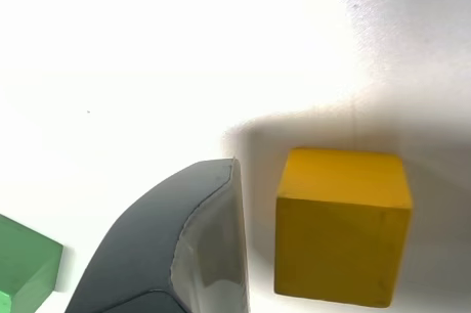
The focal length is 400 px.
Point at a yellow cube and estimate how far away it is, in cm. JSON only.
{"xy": [344, 202], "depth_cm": 11.9}
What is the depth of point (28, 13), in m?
0.154
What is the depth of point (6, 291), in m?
0.186
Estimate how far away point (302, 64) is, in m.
0.140
